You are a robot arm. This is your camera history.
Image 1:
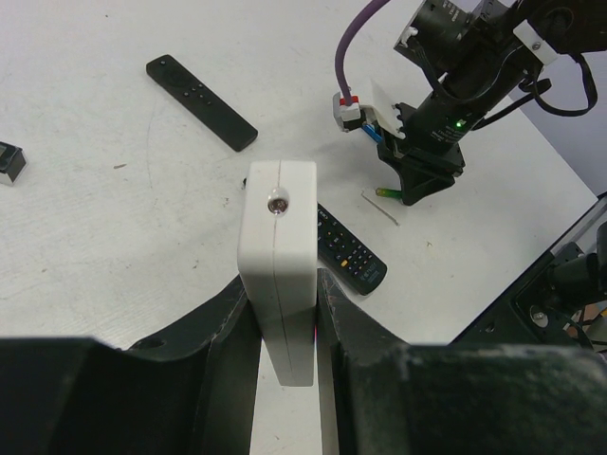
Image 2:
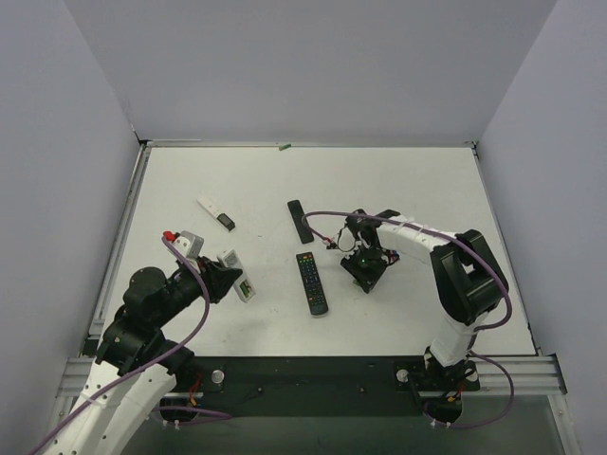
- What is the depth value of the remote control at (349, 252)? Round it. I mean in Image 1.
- The remote control at (349, 252) sits about 16 in away.
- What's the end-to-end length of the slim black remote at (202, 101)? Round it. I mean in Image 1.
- I'd say 6 in.
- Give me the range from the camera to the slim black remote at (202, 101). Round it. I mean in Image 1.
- The depth is 17 in.
